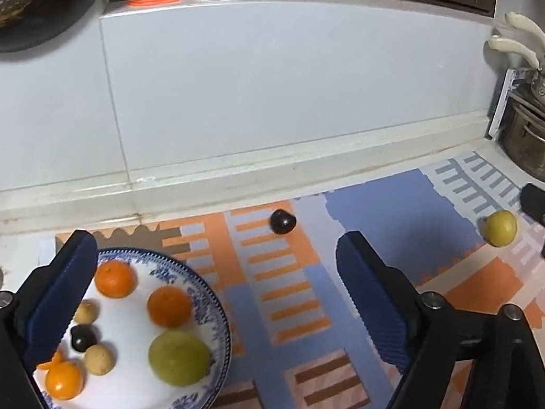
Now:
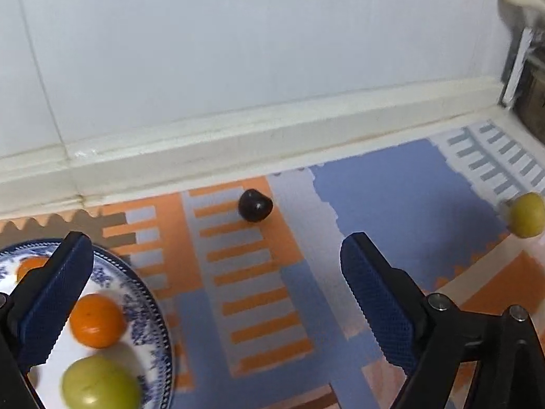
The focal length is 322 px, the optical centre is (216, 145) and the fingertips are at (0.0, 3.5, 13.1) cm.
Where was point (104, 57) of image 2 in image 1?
[169, 104]
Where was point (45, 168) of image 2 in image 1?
[111, 190]
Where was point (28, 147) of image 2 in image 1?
[96, 173]
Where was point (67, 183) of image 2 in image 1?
[128, 203]
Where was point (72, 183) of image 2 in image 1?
[132, 203]
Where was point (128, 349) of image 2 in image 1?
[194, 327]
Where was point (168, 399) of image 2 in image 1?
[228, 361]
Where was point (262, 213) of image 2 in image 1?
[288, 227]
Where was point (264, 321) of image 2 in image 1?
[293, 305]
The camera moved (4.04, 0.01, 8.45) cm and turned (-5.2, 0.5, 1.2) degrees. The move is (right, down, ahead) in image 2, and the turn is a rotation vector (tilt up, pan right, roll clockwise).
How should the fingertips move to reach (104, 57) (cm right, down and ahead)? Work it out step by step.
Match in image 1: (169, 104)
Lens distortion: too large to triangulate
Depth ≈ 25.5 cm
Right of the camera ≈ -9.5 cm
Down from the camera ≈ -7.5 cm
From the fingertips = (right, down, depth) − fingertips = (-9.5, -7.5, 25.5) − (0.0, 3.5, 13.1) = (-9.5, -11.0, 12.4) cm
If I closed now, would that point be between the fingertips? no
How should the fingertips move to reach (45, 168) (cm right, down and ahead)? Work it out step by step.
Match in image 1: (111, 190)
Lens distortion: too large to triangulate
Depth ≈ 28.9 cm
Right of the camera ≈ -17.0 cm
Down from the camera ≈ 2.3 cm
From the fingertips = (right, down, depth) − fingertips = (-17.0, 2.3, 28.9) − (0.0, 3.5, 13.1) = (-17.0, -1.2, 15.8) cm
If I closed now, would that point be between the fingertips? no
